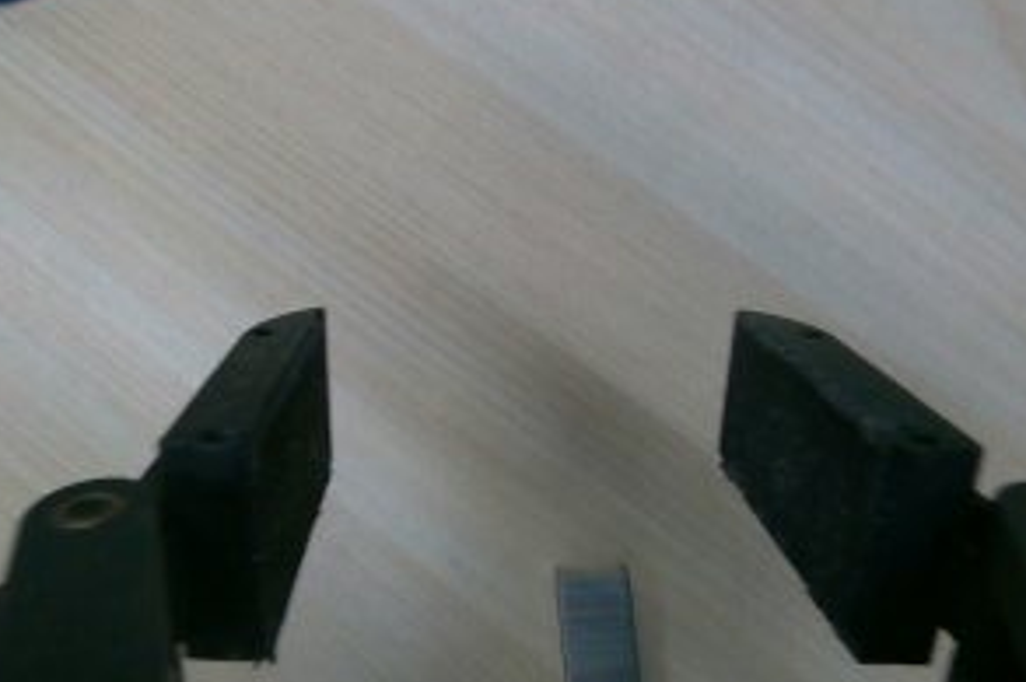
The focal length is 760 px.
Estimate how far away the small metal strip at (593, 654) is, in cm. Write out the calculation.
True size ≈ 1.2 cm
Edge pixels: (566, 657), (636, 650)
Size in the image = √((636 - 566)² + (657 - 650)²) = 70 px
Distance = focal length × true size / size in the image = 760 × 1.2 / 70 = 13.0 cm
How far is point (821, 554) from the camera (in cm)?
7.9
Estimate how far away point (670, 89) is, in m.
0.140
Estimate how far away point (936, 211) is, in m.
0.135
